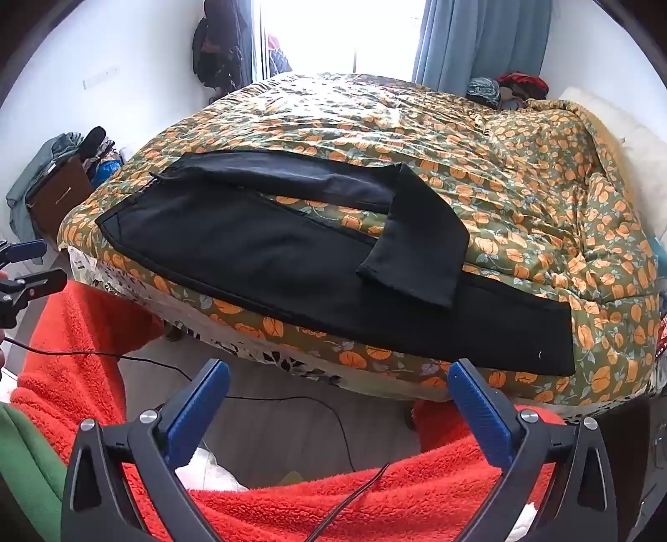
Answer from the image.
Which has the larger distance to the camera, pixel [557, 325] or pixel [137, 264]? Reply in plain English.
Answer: Pixel [137, 264], by depth.
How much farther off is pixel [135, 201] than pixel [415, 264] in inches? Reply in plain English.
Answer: About 3.0 inches.
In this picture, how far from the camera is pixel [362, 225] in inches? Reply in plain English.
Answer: I'd estimate 16.3 inches.
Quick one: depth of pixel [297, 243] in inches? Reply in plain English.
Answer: I'd estimate 14.6 inches.
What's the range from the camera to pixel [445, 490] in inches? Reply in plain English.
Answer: The depth is 5.5 inches.
